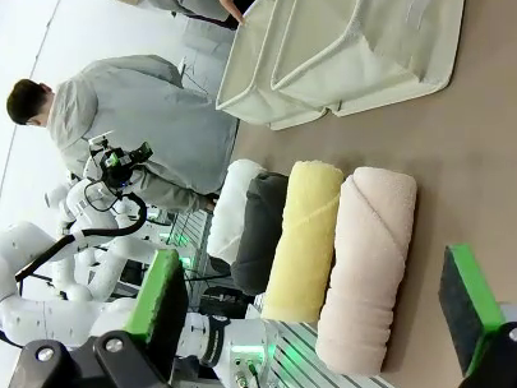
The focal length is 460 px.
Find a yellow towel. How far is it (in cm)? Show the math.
Location: (298, 283)
Edge pixels: (289, 320), (322, 163)
Apparent size = √((322 - 289)² + (320 - 163)²) = 160 px
Real size ≈ 21.3 cm
Depth = focal length · real size / apparent size = 460 · 21.3 / 160 = 61.2 cm
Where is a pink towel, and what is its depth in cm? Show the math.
Location: (377, 204)
Edge pixels: (334, 266), (401, 278)
Apparent size = √((401 - 334)² + (278 - 266)²) = 68 px
Real size ≈ 7.0 cm
Depth = focal length · real size / apparent size = 460 · 7.0 / 68 = 47.4 cm
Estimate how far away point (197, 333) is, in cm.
99.8
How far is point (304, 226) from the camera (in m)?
0.587
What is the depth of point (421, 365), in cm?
40.3
